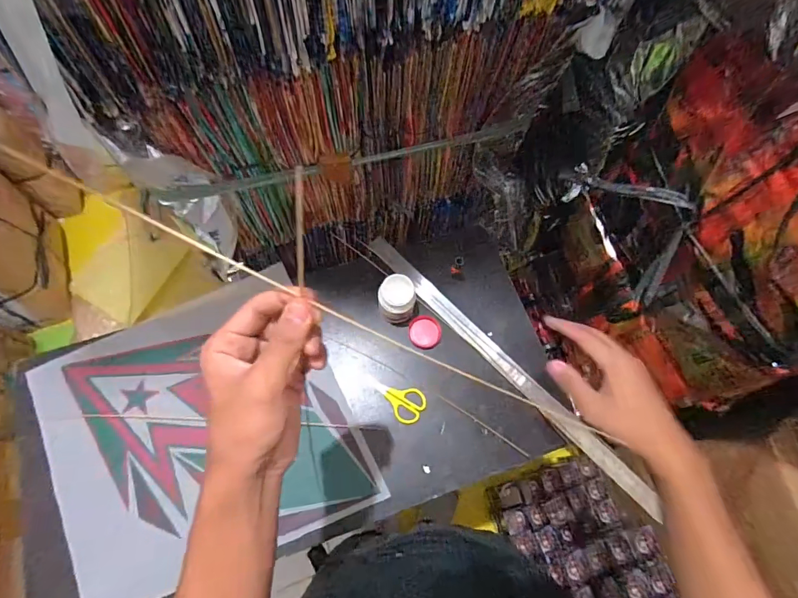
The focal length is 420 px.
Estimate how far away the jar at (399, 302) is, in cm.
67.2
